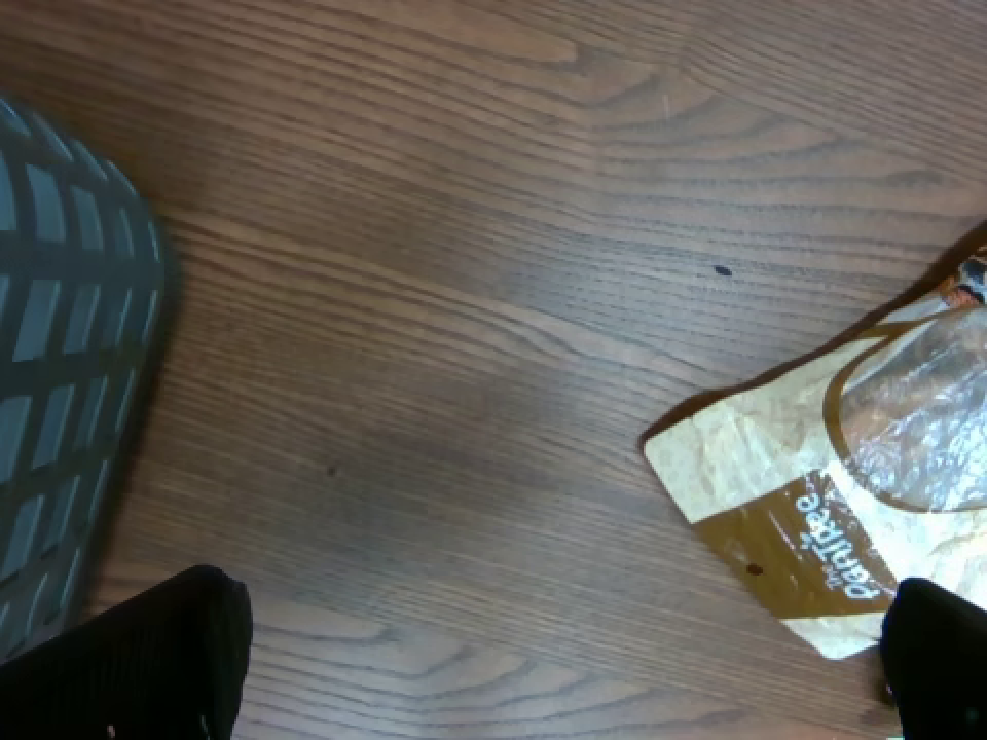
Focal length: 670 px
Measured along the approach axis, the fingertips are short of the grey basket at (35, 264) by 10.4cm.
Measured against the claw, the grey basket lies left.
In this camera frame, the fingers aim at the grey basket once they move up.
